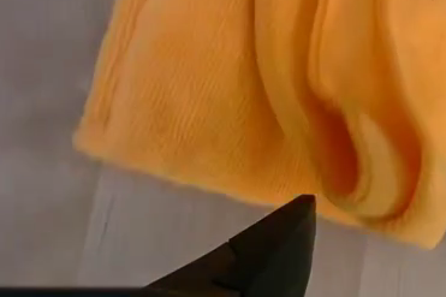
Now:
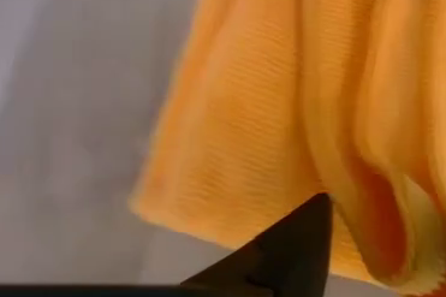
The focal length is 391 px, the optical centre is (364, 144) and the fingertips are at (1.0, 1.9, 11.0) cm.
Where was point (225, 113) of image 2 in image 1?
[176, 47]
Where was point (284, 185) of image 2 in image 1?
[236, 120]
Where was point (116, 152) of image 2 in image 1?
[55, 86]
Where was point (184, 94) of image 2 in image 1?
[130, 26]
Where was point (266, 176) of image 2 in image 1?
[217, 110]
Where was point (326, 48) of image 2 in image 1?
out of view
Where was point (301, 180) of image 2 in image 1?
[254, 115]
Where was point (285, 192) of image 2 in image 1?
[238, 127]
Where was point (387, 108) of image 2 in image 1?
[340, 48]
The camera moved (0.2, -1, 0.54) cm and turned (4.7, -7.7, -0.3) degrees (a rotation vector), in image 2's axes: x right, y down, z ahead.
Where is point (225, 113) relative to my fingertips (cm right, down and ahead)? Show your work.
In image 1: (176, 47)
Lens distortion: small
With the camera's turn undone = (176, 47) rotated by (-4.7, 7.7, 0.3) degrees = (240, 84)
Parallax in y = 84 - 113 = -29 px
Pixels from centre = 84 - 144 = -60 px
Depth = (focal length * move down - pixels from centre * move ahead) / parallax = (391 * (-1) - (-60) * 0.54) / (-29) = (-391 - (-32.4)) / (-29) = -358.6 / (-29) = 12.4 cm
Right of the camera = (x - centre x) * depth / focal length = (225 - 364) * 12.4 / 391 = -4.4 cm
Down from the camera = (y - centre y) * depth / focal length = (113 - 144) * 12.4 / 391 = -1.0 cm
Offset = (right, down, depth) - fingertips = (-4.4, -1.0, 12.4) - (1.0, 1.9, 11.0) = (-5.4, -2.9, 1.4) cm
Would the fingertips close on that exact spot? no
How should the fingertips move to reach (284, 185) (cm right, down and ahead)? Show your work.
In image 1: (236, 120)
Lens distortion: small
With the camera's turn undone = (236, 120) rotated by (-4.7, 7.7, 0.3) degrees = (292, 152)
Parallax in y = 152 - 185 = -33 px
Pixels from centre = 152 - 144 = 8 px
Depth = (focal length * move down - pixels from centre * move ahead) / parallax = (391 * (-1) - 8 * 0.54) / (-33) = (-391 - 4.32) / (-33) = -395.32 / (-33) = 12.0 cm
Right of the camera = (x - centre x) * depth / focal length = (284 - 364) * 12.0 / 391 = -2.5 cm
Down from the camera = (y - centre y) * depth / focal length = (185 - 144) * 12.0 / 391 = 1.3 cm
Offset = (right, down, depth) - fingertips = (-2.5, 1.3, 12.0) - (1.0, 1.9, 11.0) = (-3.5, -0.6, 1.0) cm
Would the fingertips close on that exact spot? maybe
